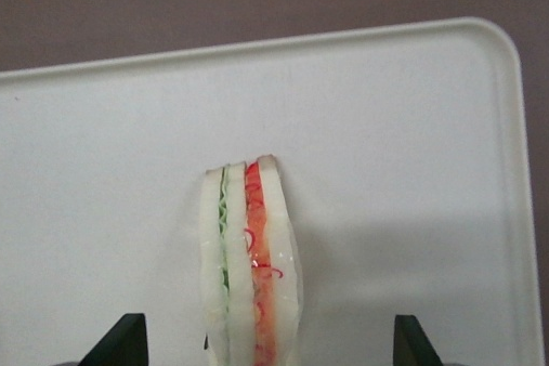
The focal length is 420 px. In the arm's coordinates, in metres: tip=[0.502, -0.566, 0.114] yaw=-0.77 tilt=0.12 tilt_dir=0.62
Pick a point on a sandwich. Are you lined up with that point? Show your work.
Sandwich: pixel (250, 290)
Going straight down, the gripper lands at: (278, 288)
Error right in the image: about -0.013 m
Error up in the image: about -0.001 m
Image right, in the arm's axes = (cos(yaw), sin(yaw)) = (cos(-0.77), sin(-0.77)) = (0.718, -0.696)
Image up, in the arm's axes = (-sin(yaw), cos(yaw)) = (0.696, 0.718)
Move = error right * image right + error up * image up = -0.013 * (0.718, -0.696) + (-0.001) * (0.696, 0.718) = (-0.010, 0.008) m
Target = tip + move = (0.502, -0.566) + (-0.010, 0.008) = (0.492, -0.558) m
Length of the move = sqrt((-0.010)^2 + 0.008^2) = 0.013 m
Lined up (within 0.02 m)? 0.013 < 0.02, so yes
